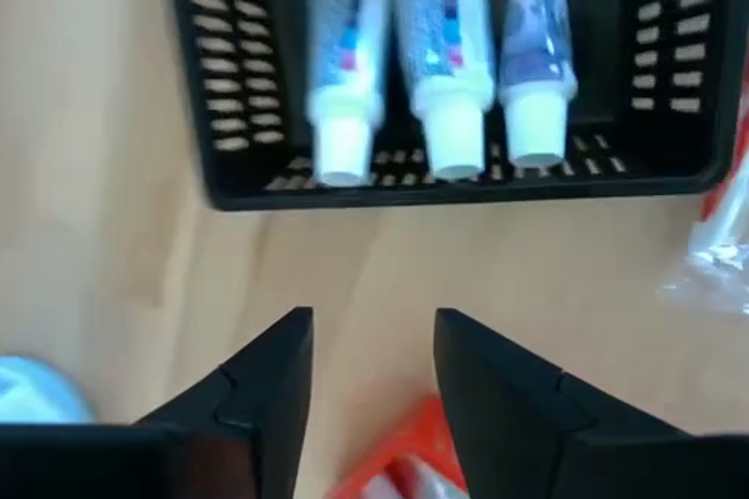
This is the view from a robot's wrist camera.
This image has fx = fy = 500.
1. Is the toothpaste tube at 537,78 closer to the image's right edge than to its left edge?
[A] yes [B] no
A
2. To move the toothpaste tube at 537,78 farther from the frame's centre, would a left or right pan of the camera help?
[A] right [B] left
B
